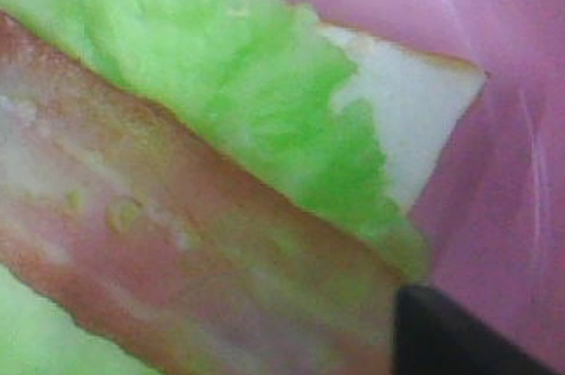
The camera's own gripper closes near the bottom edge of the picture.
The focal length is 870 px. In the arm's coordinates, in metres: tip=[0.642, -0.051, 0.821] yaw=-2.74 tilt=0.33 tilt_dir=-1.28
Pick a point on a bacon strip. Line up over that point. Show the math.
Bacon strip: at (53, 170)
Going straight down, the gripper lands at: (146, 280)
Offset right in the image ≈ -0.019 m
Offset up in the image ≈ 0.021 m
Image right, in the arm's axes = (cos(yaw), sin(yaw)) = (cos(-2.74), sin(-2.74)) = (-0.920, -0.391)
Image up, in the arm's axes = (-sin(yaw), cos(yaw)) = (0.391, -0.920)
Move = offset right · image right + offset up · image up = -0.019 · (-0.920, -0.391) + 0.021 · (0.391, -0.920) = (0.026, -0.012) m
Target = tip + move = (0.642, -0.051) + (0.026, -0.012) = (0.668, -0.063) m
Distance to move = √(0.026² + (-0.012)²) = 0.029 m
Lined up before moving (within 0.02 m)? 0.029 ≥ 0.02, so no
